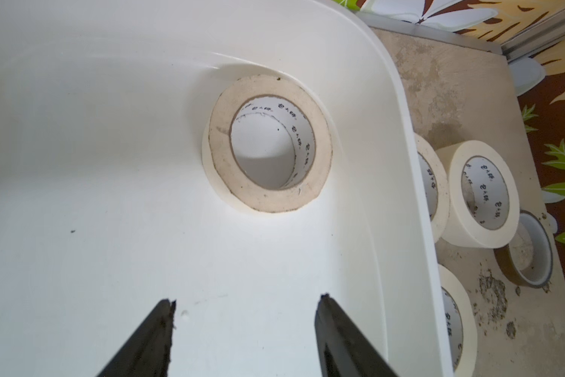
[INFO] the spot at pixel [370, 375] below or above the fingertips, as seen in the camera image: Below.
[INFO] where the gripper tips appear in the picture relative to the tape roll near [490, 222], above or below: Below.
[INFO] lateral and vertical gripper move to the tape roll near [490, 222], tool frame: Right 290 millimetres, down 102 millimetres.
